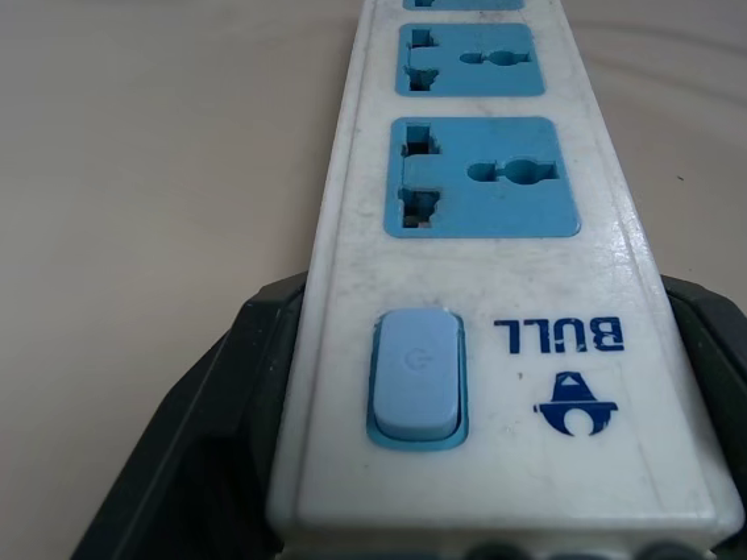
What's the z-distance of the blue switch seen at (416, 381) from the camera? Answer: ~2.6 inches
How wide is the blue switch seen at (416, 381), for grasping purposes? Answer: ~0.5 inches
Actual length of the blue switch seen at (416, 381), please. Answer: ~0.7 inches
